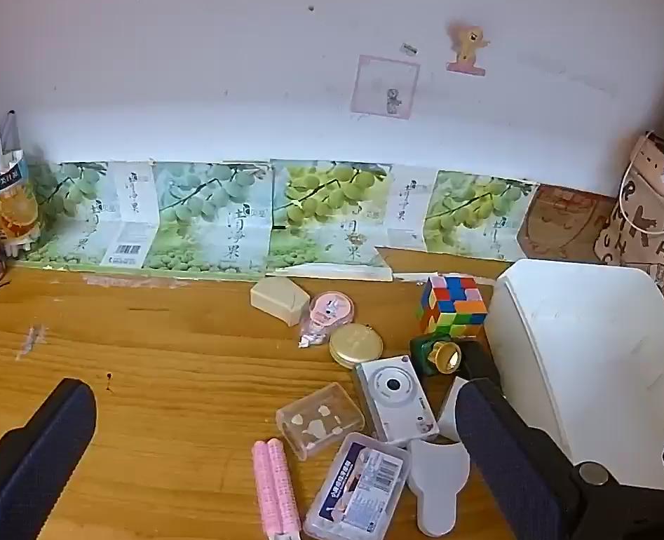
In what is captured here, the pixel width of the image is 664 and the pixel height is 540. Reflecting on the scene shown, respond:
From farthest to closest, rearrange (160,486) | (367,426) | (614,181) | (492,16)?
1. (614,181)
2. (492,16)
3. (367,426)
4. (160,486)

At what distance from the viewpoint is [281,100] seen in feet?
1.547

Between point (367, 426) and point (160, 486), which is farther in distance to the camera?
point (367, 426)

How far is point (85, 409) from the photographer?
0.302ft

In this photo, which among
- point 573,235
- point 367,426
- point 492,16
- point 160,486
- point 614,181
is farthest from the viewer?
point 573,235

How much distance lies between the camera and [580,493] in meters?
0.067

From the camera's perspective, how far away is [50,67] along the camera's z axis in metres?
0.404

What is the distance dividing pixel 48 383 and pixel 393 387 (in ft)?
1.117

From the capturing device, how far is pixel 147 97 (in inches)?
17.75

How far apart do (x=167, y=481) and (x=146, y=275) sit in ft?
0.865

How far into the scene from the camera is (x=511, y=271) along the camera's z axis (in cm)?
45.1

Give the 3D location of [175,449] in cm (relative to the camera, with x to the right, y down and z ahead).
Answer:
(-13.1, 15.7, 33.3)

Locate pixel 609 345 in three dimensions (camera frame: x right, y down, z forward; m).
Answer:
(0.370, 0.099, 0.478)

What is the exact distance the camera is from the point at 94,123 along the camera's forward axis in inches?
18.19

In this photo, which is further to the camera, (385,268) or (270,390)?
(385,268)

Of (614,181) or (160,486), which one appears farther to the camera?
(614,181)

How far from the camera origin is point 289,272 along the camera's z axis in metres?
0.519

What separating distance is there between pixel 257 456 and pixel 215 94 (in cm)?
39.0

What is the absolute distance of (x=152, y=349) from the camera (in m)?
0.409

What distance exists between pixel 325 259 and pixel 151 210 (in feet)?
0.819

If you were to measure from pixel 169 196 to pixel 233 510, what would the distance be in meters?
0.405

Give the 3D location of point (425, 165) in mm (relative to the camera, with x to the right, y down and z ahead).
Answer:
(124, -133, 539)

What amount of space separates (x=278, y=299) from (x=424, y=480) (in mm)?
237
